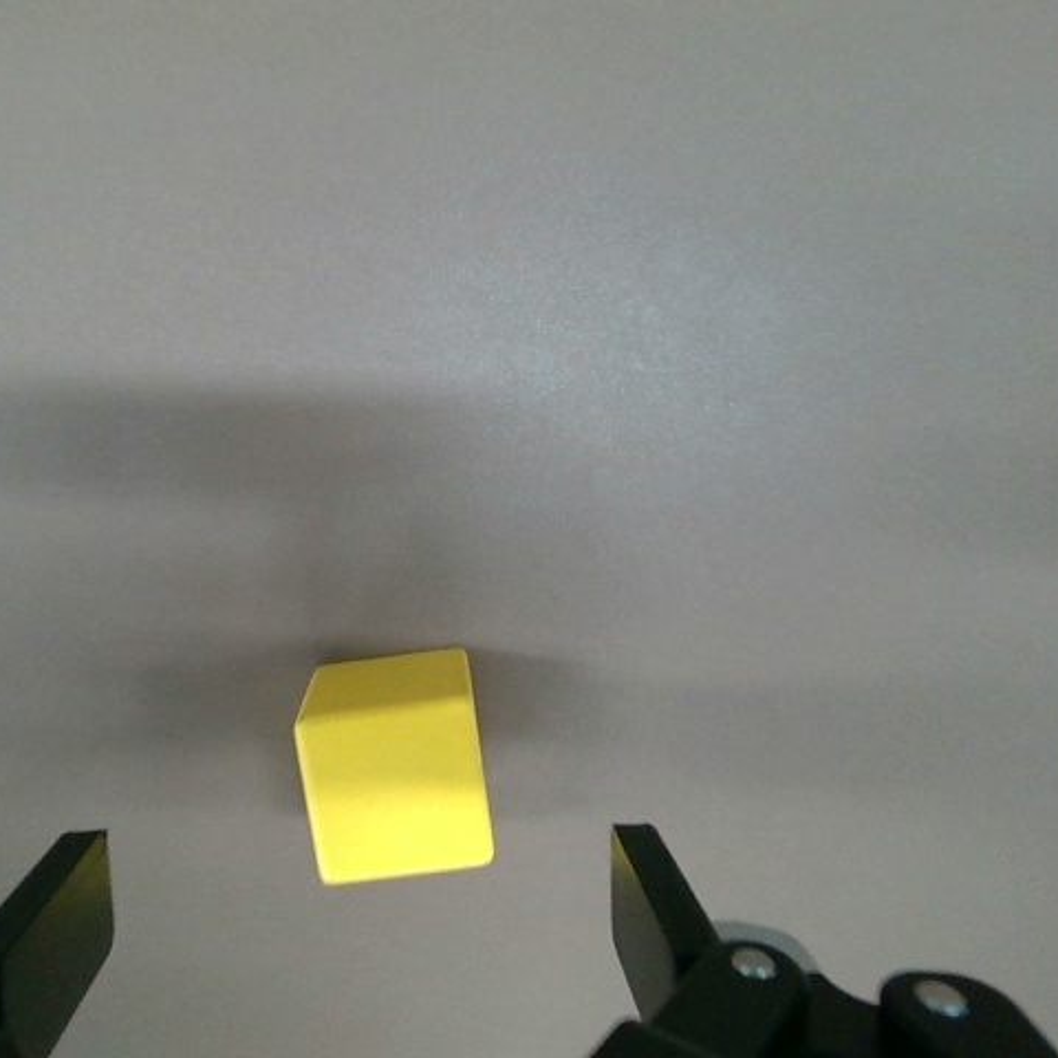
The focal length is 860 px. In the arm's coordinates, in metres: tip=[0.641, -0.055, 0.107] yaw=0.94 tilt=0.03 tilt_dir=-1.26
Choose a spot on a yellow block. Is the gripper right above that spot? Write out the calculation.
Yellow block: at (384, 726)
Going straight down, the gripper lands at: (379, 723)
Offset right in the picture ≈ 0.001 m
Offset up in the picture ≈ -0.001 m
Picture right, in the arm's axes = (cos(yaw), sin(yaw)) = (cos(0.94), sin(0.94)) = (0.590, 0.808)
Picture up, in the arm's axes = (-sin(yaw), cos(yaw)) = (-0.808, 0.590)
Move = offset right × picture right + offset up × picture up = 0.001 × (0.590, 0.808) + (-0.001) × (-0.808, 0.590) = (0.001, 0.000) m
New position = tip + move = (0.641, -0.055) + (0.001, 0.000) = (0.642, -0.055) m
Length of the move = √(0.001² + 0.000²) = 0.001 m
Lined up (within 0.02 m)? 0.001 < 0.02, so yes
